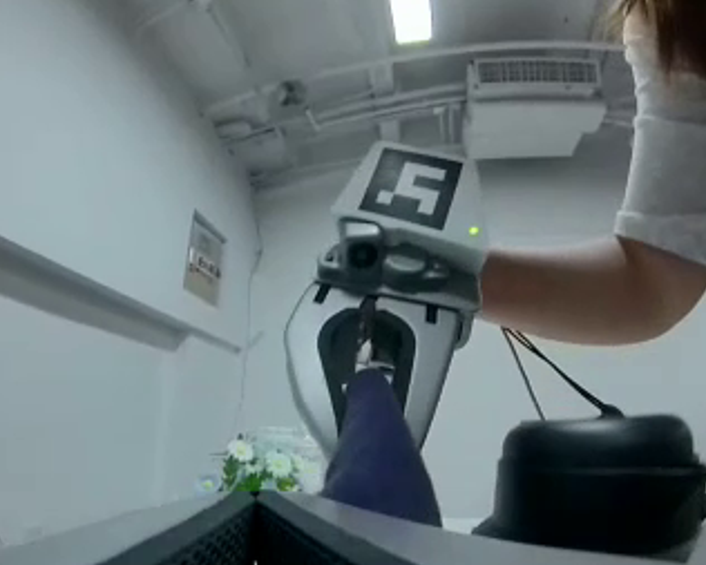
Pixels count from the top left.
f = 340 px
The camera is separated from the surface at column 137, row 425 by 1.43 m.
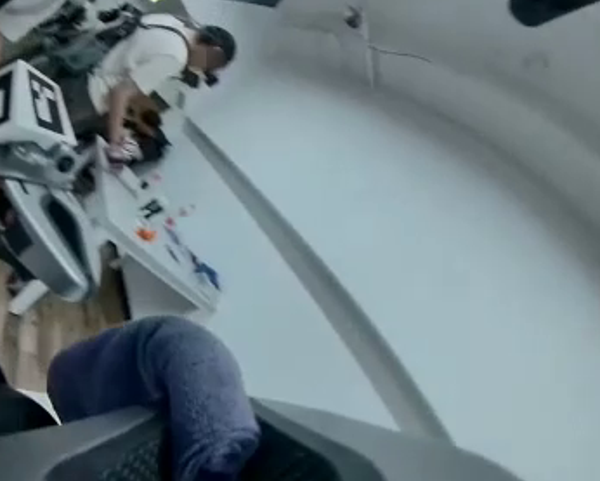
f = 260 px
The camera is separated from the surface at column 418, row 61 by 2.22 m.
